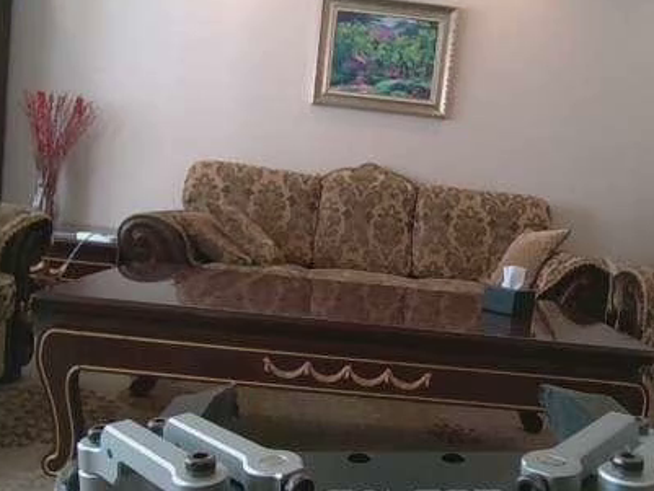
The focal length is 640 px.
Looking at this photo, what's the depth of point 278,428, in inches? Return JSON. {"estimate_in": 87.8}
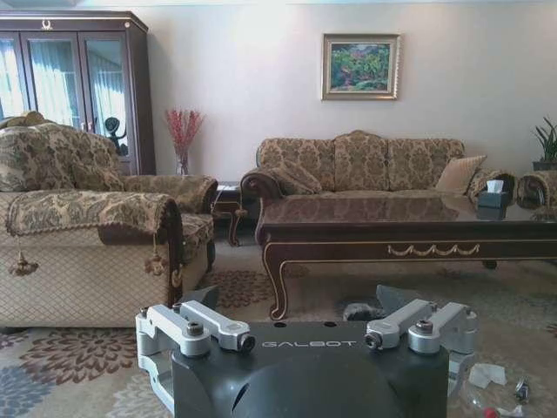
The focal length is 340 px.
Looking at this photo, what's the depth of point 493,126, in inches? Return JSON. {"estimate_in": 139.8}
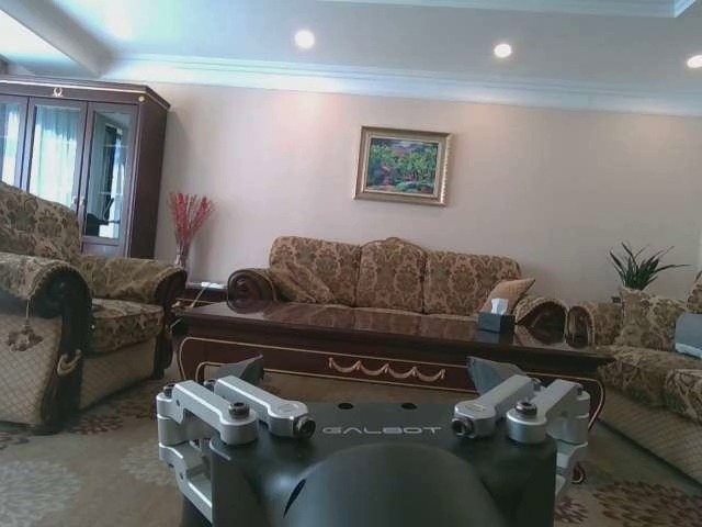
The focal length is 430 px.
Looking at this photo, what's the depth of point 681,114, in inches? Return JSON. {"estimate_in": 141.7}
